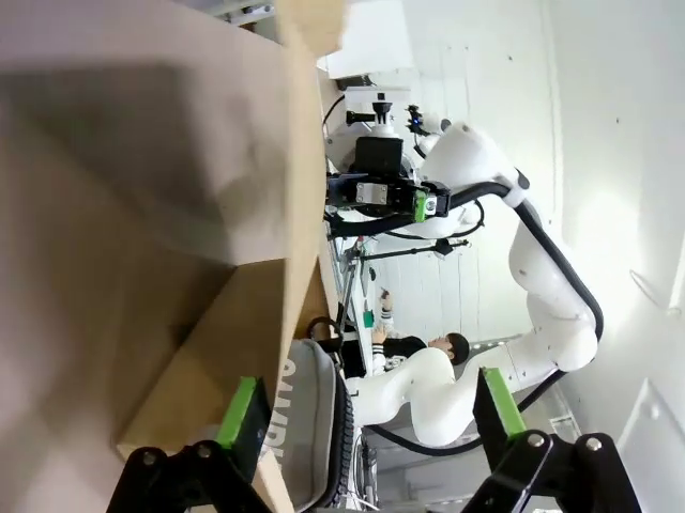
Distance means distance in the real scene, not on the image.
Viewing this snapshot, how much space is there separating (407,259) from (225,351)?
133.80 inches

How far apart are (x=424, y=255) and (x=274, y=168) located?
3.118 m

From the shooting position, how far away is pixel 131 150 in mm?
224

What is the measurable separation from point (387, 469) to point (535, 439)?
3501 millimetres

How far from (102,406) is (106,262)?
82 millimetres

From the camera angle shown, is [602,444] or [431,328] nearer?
[602,444]

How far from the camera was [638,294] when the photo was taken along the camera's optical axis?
2.063 m

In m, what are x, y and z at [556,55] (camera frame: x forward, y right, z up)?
(2.532, 1.748, 1.707)

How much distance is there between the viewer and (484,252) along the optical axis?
3478 millimetres

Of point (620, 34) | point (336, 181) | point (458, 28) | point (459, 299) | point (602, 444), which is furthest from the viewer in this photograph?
point (459, 299)

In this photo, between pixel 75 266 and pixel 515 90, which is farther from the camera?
pixel 515 90

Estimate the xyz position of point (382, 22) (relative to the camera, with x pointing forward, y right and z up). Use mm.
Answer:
(1699, 198, 1213)

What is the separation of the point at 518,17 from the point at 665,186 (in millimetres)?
1828

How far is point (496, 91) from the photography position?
9.243 feet

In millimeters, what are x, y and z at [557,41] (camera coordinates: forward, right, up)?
(2439, 1728, 1791)

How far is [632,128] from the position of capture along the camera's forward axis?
6.070ft

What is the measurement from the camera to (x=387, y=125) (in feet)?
1.424

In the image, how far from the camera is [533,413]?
120.73 inches

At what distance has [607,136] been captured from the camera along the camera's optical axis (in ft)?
7.069

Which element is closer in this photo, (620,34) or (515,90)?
(620,34)

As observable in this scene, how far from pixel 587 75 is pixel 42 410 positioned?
3150 millimetres

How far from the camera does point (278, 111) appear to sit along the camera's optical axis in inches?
23.25

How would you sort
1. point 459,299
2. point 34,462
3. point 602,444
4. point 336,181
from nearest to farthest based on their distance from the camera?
point 602,444, point 34,462, point 336,181, point 459,299
